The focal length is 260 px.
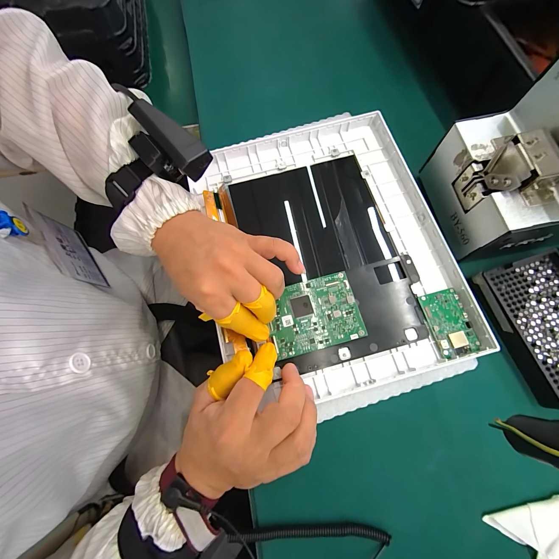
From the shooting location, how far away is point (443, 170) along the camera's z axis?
0.926 ft

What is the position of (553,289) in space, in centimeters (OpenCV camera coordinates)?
(28.5, 1.1, 26.8)

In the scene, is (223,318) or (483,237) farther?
(483,237)

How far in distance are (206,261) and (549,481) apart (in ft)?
1.164

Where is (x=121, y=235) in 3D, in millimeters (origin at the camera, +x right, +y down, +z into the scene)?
(-142, -39, 230)

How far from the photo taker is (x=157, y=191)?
22.2cm

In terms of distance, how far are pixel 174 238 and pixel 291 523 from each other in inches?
10.71

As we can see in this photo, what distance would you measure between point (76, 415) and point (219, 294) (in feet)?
0.589

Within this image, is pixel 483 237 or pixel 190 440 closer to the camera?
pixel 190 440

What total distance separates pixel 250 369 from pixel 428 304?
0.190 m

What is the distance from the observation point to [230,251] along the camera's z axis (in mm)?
204

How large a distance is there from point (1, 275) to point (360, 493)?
0.357 m

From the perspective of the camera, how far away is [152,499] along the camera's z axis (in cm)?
21.9

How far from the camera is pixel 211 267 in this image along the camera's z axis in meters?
0.194

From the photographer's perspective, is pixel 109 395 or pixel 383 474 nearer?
pixel 383 474

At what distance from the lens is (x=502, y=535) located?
0.222 meters

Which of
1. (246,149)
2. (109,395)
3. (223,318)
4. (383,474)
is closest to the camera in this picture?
(223,318)

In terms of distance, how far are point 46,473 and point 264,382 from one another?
7.31 inches

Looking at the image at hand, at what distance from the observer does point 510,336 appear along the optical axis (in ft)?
0.840

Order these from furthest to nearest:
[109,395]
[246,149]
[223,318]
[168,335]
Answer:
1. [168,335]
2. [246,149]
3. [109,395]
4. [223,318]

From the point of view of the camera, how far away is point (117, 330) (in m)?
0.291

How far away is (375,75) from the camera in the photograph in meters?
0.446

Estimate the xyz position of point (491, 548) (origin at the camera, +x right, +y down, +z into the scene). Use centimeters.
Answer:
(18.6, 23.5, 22.5)
